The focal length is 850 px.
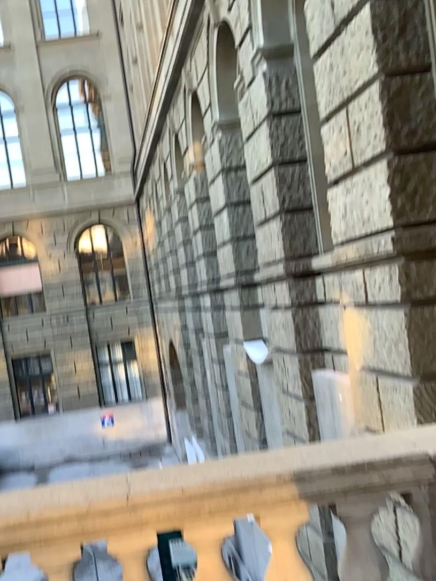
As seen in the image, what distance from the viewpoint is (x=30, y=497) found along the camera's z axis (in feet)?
7.65

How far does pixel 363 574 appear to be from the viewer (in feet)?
8.31

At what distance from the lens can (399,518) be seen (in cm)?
255

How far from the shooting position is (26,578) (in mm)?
2363

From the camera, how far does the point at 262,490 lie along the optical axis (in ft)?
7.87

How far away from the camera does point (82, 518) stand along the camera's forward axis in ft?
7.62

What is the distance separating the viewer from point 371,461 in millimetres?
2436

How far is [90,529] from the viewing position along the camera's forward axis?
7.66 feet
